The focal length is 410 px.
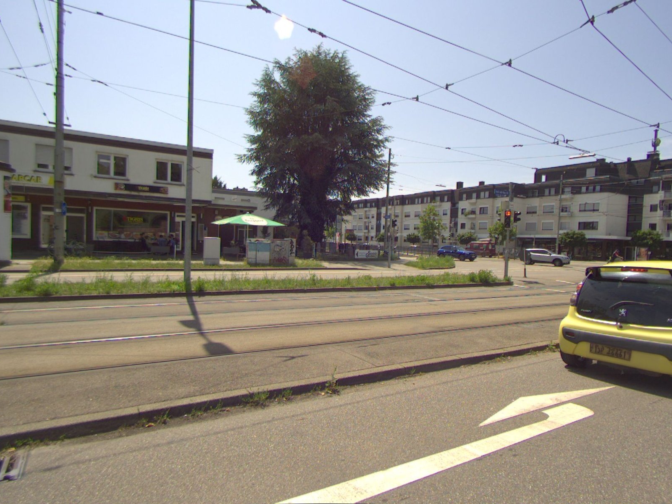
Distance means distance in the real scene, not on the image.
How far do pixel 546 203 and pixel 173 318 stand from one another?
245 feet

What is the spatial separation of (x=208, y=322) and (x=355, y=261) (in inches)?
823

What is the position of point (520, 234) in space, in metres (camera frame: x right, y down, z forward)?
(32.46, -2.89, 73.54)

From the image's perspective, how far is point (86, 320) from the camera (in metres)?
6.81

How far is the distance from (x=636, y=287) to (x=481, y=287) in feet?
30.1

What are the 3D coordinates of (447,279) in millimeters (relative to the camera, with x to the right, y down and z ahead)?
(4156, 988, 15462)

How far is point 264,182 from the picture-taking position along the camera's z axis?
36997mm

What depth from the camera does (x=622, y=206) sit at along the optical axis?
66626 millimetres

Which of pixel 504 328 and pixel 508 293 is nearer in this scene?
pixel 504 328

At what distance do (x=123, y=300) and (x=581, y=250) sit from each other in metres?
72.6

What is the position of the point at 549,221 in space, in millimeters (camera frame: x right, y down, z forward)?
(35752, -4871, 70163)

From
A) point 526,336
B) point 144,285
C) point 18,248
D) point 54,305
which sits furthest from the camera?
point 18,248

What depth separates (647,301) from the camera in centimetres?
488

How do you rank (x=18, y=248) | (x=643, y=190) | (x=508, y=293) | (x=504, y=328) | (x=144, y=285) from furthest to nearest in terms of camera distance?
(x=643, y=190) > (x=18, y=248) > (x=508, y=293) > (x=144, y=285) > (x=504, y=328)

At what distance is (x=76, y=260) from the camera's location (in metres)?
18.0

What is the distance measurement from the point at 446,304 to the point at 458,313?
1.17 metres

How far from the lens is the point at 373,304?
9.70m

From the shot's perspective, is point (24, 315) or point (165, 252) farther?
point (165, 252)

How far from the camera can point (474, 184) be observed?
7843 centimetres

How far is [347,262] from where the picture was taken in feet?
87.4

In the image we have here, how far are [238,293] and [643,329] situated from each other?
8415 millimetres

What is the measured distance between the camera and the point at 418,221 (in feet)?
261

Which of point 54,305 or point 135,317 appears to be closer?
point 135,317
